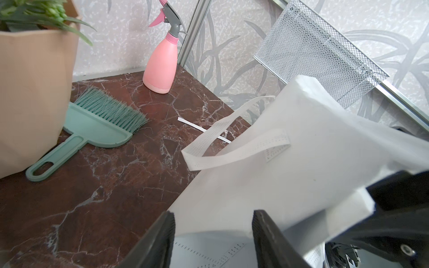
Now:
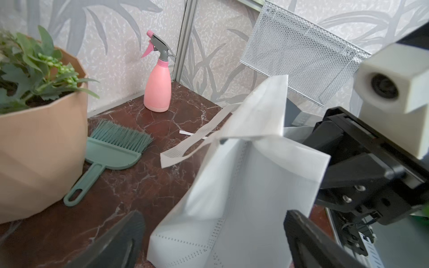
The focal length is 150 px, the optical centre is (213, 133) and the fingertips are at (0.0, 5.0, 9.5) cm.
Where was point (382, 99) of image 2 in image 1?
out of view
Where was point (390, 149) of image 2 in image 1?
out of view
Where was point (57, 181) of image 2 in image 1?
[20, 146]
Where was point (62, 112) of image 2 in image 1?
[36, 51]
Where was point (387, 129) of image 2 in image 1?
out of view
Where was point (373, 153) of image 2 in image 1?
out of view
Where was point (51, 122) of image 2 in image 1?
[18, 62]
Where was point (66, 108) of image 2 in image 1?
[43, 48]
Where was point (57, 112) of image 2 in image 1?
[27, 48]
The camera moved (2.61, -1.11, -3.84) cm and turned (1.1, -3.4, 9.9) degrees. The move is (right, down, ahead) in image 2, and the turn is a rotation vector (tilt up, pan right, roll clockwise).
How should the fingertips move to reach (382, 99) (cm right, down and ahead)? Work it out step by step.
Match in image 1: out of view, so can't triangulate
Depth by eye ≈ 10.6 cm
Right of the camera ≈ 11.9 cm
Down from the camera ≈ -2.2 cm
Offset = (right, down, depth) - fingertips = (11.9, -2.2, 10.6) - (0.0, 5.0, 9.5) = (11.9, -7.2, 1.1) cm
Between the fingers? no
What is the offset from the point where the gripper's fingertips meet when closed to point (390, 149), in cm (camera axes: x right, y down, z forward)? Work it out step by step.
Match in image 1: out of view, so can't triangulate
Depth by eye ≈ 12.8 cm
Right of the camera = (x - centre x) × depth / focal length = (390 - 213) × 12.8 / 150 = 15.1 cm
Down from the camera = (y - centre y) × depth / focal length = (149 - 133) × 12.8 / 150 = 1.4 cm
Offset = (right, down, depth) - fingertips = (15.1, 1.4, 12.8) - (0.0, 5.0, 9.5) = (15.1, -3.6, 3.3) cm
Between the fingers? no
